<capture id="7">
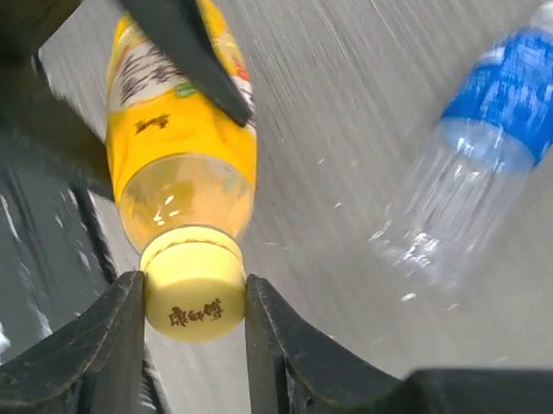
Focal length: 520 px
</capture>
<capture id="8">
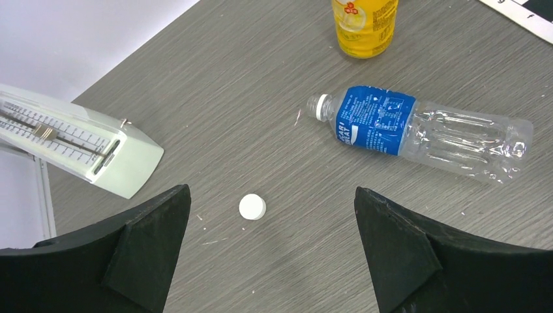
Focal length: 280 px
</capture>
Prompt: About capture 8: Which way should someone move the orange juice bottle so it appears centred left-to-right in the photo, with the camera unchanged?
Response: Left.

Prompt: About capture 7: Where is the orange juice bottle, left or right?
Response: Left.

